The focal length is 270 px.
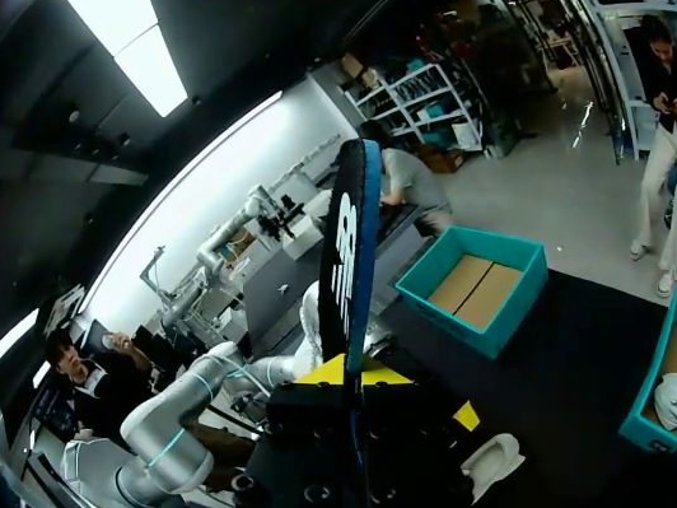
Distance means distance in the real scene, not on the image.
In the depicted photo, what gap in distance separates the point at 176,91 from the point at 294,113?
3140 millimetres

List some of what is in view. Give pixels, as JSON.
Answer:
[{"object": "insole", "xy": [345, 251]}]

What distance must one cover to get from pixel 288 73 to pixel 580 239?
5.074m

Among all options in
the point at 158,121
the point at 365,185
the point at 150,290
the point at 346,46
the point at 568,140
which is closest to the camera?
the point at 365,185

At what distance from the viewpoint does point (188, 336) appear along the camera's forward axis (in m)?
1.880

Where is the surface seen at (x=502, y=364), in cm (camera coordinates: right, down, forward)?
(40.5, 27.8, 53.5)

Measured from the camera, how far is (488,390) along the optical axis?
51.4 centimetres

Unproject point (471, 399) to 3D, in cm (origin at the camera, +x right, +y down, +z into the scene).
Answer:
(32.1, 35.7, 52.7)

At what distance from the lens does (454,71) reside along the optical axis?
2466 millimetres

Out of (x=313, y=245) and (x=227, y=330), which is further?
(x=227, y=330)

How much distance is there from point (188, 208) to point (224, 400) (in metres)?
3.173

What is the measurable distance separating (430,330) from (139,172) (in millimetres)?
4618

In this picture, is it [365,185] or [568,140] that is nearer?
[365,185]

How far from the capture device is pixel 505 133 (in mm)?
2685

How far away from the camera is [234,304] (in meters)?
4.027

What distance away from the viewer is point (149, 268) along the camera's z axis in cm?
171.9

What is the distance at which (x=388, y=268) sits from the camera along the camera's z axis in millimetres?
1491

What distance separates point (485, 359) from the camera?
58.1 cm
